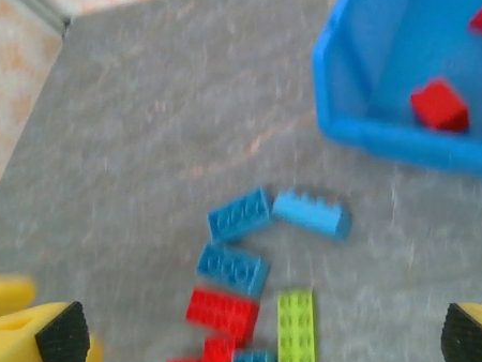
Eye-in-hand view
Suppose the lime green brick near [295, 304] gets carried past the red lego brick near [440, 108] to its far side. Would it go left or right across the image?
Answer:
Right
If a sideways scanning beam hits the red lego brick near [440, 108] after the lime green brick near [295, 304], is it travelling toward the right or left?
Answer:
Right
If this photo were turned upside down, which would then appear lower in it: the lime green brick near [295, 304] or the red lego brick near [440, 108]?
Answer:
The red lego brick
